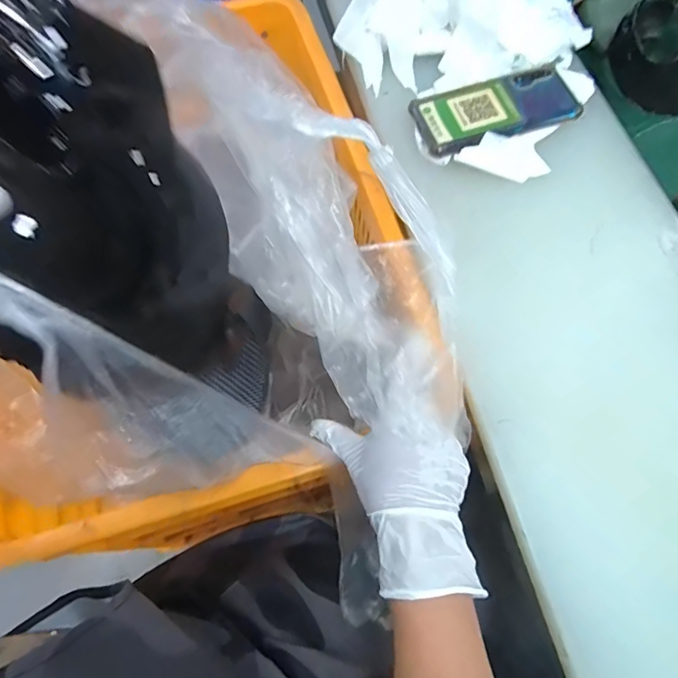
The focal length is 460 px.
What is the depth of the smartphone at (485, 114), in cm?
46.4
